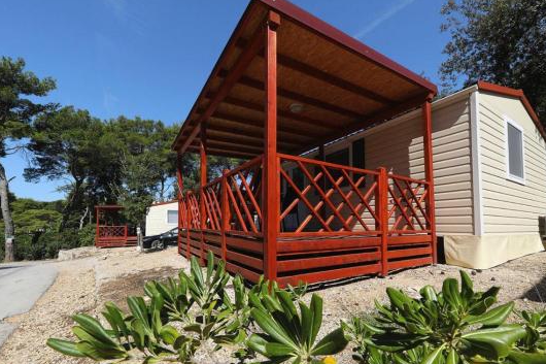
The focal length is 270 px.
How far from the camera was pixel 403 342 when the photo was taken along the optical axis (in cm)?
64

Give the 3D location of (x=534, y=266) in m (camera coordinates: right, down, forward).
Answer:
(4.56, 1.47, 4.35)

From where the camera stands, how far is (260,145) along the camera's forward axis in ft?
26.6

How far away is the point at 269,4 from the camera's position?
3084 millimetres

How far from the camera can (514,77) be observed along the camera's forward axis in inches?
436

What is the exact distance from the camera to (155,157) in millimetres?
17192

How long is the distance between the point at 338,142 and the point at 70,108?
23.9 metres

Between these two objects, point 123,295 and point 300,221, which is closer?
point 123,295

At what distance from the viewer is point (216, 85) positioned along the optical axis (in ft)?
16.0

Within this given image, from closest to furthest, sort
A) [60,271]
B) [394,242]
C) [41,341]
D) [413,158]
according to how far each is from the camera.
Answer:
[41,341], [394,242], [413,158], [60,271]

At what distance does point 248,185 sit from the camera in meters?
3.97

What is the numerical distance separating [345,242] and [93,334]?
3274mm

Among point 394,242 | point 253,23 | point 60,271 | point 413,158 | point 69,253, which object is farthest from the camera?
point 69,253

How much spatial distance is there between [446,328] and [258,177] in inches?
136

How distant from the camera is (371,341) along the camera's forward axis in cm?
67

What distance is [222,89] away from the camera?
4.78 metres

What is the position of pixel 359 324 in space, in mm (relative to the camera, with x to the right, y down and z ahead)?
(410, 671, 1221)

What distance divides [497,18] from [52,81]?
26492 mm

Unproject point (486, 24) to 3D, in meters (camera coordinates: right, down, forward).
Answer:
(8.93, -6.54, 11.00)

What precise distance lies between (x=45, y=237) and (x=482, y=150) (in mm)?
24329

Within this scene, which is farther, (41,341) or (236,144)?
(236,144)

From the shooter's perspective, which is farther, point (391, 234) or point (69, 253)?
point (69, 253)

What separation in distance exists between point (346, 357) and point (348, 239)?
2.05 metres
